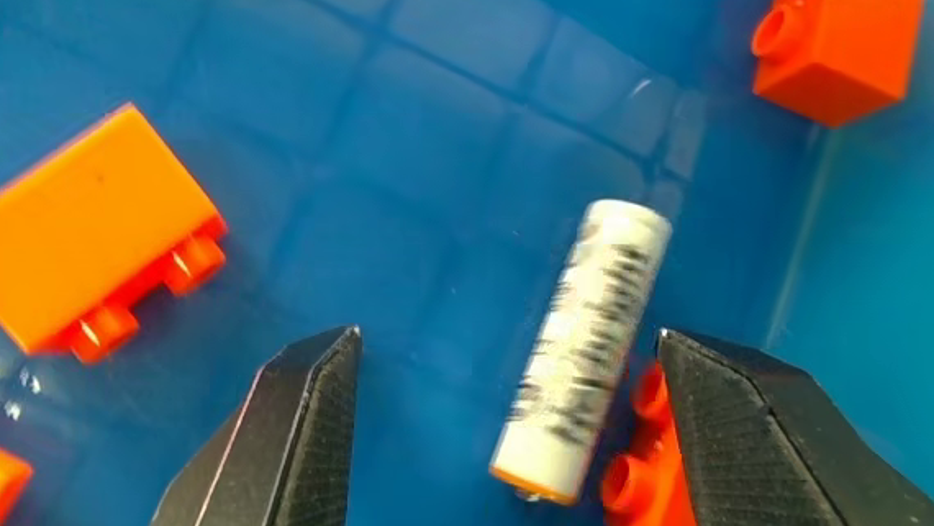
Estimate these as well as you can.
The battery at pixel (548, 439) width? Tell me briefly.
Measured across, the battery at pixel (548, 439) comes to 16 millimeters.
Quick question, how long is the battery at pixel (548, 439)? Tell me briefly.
The span of the battery at pixel (548, 439) along its longest direction is 56 millimeters.
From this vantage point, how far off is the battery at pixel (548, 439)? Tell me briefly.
From the viewpoint of this photo, the battery at pixel (548, 439) is 111 millimeters away.
